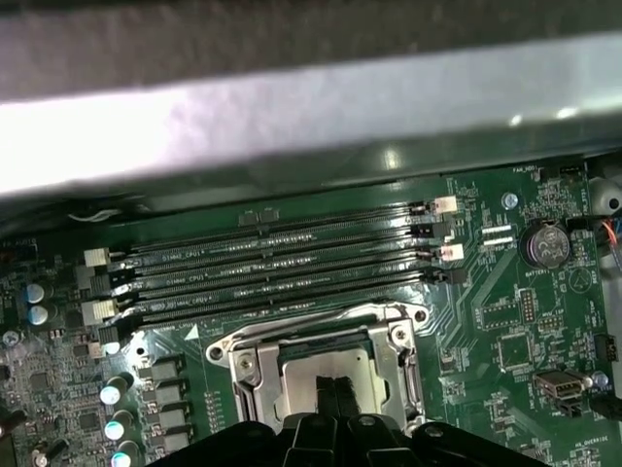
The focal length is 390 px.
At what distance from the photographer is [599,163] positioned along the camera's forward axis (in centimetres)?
17.8

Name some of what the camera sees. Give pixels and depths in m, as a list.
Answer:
- cpu (367, 374): 0.170 m
- green board (514, 321): 0.185 m

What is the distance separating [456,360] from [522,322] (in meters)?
0.038

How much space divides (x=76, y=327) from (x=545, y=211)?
0.730ft

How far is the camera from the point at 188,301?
16.7 centimetres

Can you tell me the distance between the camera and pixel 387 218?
0.175 meters

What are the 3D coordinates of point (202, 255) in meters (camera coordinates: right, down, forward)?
(-0.047, 0.008, 0.167)

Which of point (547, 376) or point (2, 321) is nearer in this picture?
point (2, 321)

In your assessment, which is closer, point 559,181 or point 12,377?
point 12,377

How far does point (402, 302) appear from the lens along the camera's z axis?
17.7 cm

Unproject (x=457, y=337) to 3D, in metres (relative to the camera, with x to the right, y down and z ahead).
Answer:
(0.069, 0.047, 0.182)

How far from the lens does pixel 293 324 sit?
0.561 ft

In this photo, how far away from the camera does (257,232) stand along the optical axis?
16.9cm

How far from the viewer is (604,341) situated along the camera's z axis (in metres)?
0.185

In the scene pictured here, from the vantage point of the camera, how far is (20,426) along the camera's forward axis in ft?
0.530

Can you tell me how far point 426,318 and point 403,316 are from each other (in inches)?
0.48
